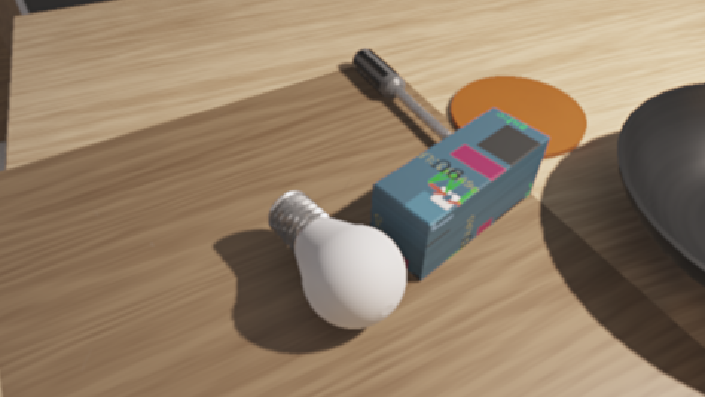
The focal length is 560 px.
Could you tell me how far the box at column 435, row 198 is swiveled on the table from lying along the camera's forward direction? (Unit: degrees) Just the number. 46
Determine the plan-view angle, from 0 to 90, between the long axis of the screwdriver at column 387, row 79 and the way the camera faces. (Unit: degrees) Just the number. 30
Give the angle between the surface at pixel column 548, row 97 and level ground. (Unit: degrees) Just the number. 0
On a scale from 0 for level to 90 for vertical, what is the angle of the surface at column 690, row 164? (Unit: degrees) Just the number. 29
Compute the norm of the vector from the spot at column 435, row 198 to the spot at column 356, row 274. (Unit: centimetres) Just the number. 6.1
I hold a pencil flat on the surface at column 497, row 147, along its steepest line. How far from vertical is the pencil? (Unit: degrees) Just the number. 90
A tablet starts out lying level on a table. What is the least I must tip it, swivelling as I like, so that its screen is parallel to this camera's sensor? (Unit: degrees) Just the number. 45
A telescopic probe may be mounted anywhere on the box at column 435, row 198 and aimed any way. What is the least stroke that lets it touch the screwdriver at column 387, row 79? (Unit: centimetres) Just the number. 1.4
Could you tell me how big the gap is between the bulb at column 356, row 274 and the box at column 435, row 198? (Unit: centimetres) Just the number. 1.2
